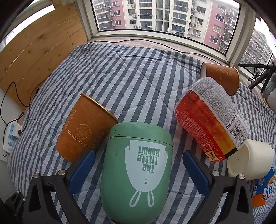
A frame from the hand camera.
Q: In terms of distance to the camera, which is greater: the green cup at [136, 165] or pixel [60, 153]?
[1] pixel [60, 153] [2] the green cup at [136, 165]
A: [1]
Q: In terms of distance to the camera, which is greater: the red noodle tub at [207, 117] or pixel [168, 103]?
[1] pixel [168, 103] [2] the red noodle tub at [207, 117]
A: [1]
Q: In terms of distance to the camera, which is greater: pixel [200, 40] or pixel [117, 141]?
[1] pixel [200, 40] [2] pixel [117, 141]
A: [1]
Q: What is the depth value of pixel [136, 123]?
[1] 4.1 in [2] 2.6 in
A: [1]
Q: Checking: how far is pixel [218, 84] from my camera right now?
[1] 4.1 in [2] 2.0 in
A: [1]
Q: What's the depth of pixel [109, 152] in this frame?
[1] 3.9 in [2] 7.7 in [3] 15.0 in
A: [1]
